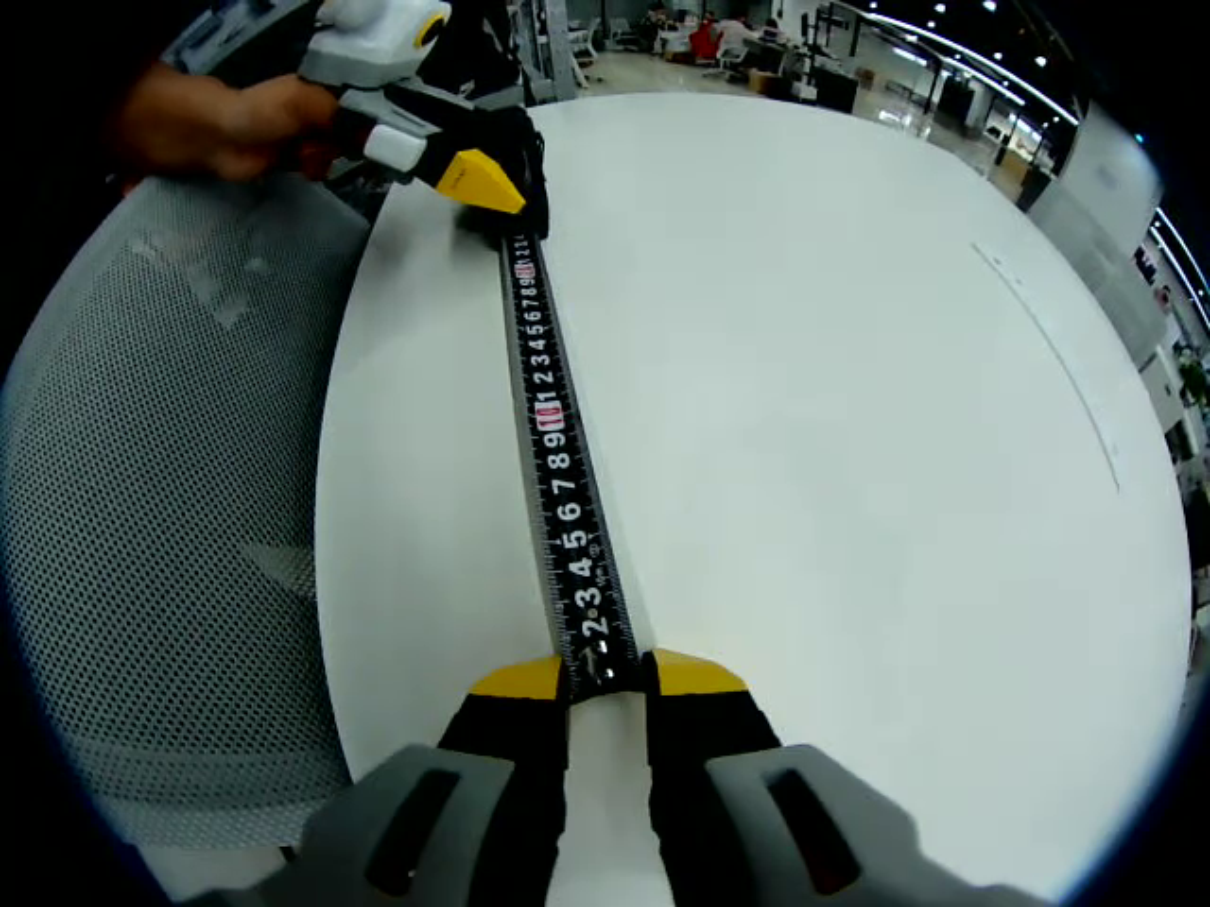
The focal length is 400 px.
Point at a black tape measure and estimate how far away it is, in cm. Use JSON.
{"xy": [587, 605], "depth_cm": 11.5}
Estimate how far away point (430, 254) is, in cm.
22.8
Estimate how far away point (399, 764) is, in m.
0.051
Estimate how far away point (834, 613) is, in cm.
12.6
